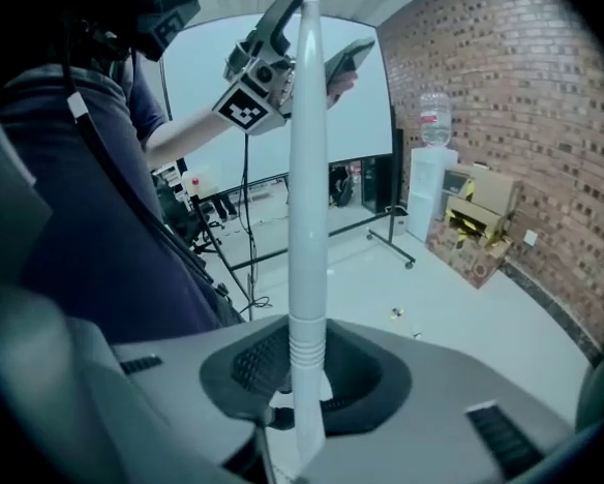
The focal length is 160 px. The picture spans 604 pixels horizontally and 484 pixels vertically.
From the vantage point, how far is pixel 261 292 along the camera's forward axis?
49.19 inches

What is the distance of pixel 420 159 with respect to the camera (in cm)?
99.7

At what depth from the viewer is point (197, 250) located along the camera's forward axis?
1.806 m

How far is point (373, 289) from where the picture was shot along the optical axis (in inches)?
40.58

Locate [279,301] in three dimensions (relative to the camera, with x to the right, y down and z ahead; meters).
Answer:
(-0.168, 0.447, 1.134)

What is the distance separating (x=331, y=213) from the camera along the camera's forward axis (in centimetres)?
219.3

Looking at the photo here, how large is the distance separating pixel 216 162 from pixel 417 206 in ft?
5.137

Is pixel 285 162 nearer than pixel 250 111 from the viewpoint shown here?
No

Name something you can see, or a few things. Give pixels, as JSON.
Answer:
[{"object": "brick wall", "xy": [516, 108]}]

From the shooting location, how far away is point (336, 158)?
776mm

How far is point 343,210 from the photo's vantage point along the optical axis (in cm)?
219.8

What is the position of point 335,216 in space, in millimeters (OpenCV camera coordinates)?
(459, -346, 2082)

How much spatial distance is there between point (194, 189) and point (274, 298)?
3.013 feet

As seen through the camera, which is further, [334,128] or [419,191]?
[419,191]

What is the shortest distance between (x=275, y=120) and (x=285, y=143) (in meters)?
0.609

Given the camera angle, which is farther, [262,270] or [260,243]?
[260,243]

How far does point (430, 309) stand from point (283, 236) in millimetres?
1630

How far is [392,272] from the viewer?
1.100 meters
